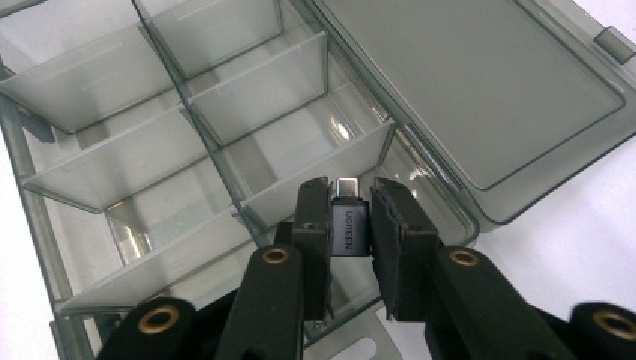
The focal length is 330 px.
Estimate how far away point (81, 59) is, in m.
0.138
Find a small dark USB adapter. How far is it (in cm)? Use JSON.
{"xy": [350, 207], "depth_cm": 9.2}
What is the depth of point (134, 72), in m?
0.156
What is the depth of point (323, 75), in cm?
15.5
